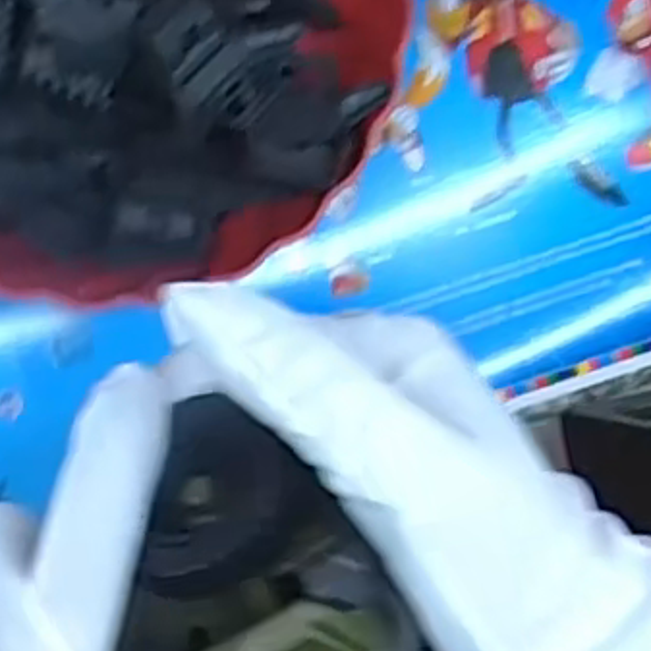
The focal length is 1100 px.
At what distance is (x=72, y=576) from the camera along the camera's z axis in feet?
0.689

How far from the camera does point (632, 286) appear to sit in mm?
523

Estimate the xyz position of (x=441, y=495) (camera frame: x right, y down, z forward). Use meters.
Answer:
(0.022, 0.033, 0.217)

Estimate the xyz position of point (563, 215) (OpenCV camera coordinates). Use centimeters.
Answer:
(10.4, -4.9, 52.1)

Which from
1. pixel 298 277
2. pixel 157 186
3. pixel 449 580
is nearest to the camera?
pixel 449 580

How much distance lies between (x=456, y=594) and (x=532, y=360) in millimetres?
312

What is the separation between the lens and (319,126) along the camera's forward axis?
0.455 m

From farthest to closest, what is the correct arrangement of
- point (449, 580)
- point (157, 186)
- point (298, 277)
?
point (298, 277), point (157, 186), point (449, 580)

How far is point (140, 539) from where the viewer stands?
0.736 ft

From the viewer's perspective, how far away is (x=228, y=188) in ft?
1.472

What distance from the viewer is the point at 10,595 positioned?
208mm

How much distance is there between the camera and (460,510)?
0.719ft

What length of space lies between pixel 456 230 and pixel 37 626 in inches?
13.55

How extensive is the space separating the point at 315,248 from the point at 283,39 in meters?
0.097

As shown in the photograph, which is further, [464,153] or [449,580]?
[464,153]

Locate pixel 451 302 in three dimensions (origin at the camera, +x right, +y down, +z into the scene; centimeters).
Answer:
(5.5, -1.0, 51.5)

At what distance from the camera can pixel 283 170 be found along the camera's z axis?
44.8 centimetres

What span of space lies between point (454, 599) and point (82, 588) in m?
0.072

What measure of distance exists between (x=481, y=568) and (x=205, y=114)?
0.837 feet

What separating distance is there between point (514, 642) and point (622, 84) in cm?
35.4

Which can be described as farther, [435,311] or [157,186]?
[435,311]

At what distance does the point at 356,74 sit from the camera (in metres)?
0.464
